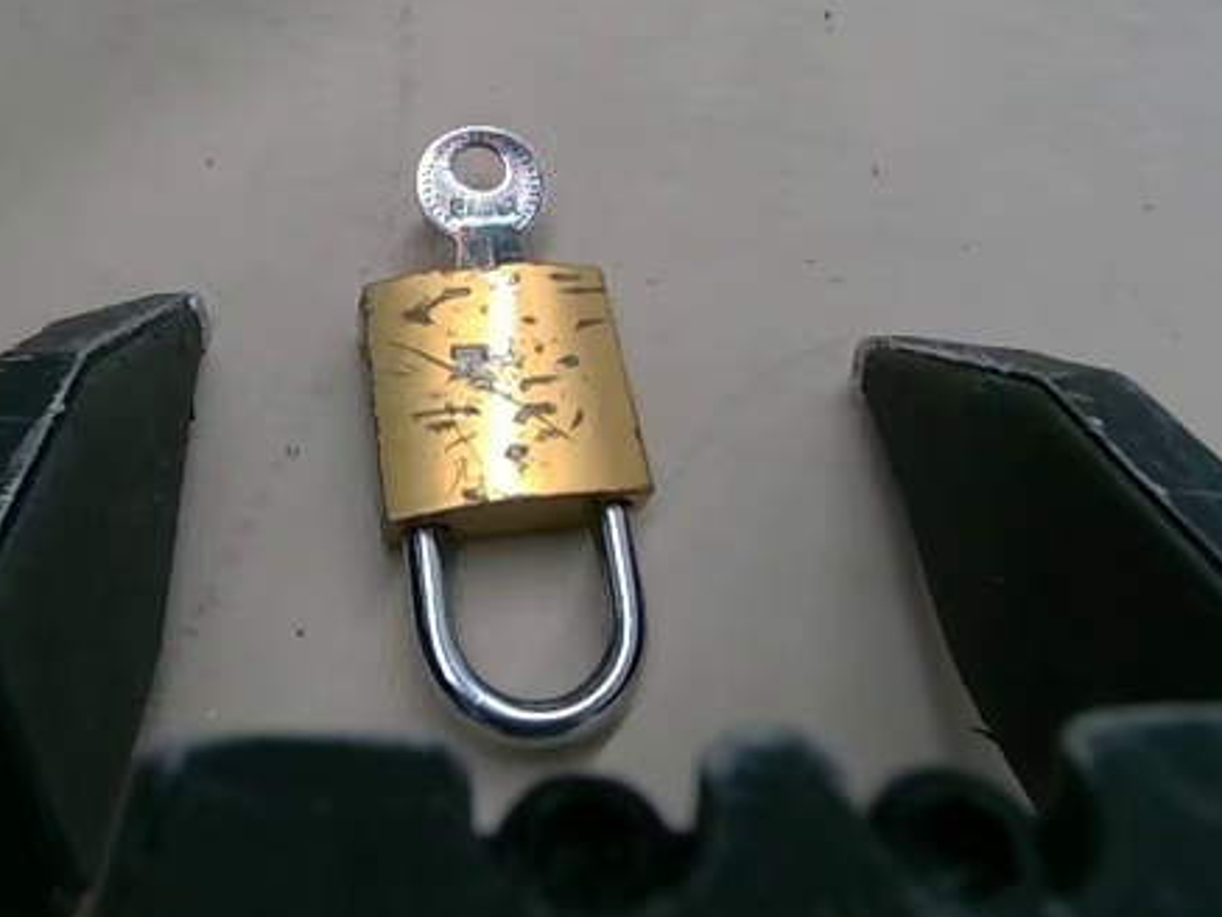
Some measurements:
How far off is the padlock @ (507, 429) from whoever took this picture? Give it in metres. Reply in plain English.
The padlock @ (507, 429) lies at roughly 0.094 metres from the camera.
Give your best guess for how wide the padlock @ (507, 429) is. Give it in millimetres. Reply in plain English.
In reality, the padlock @ (507, 429) is 23 millimetres wide.
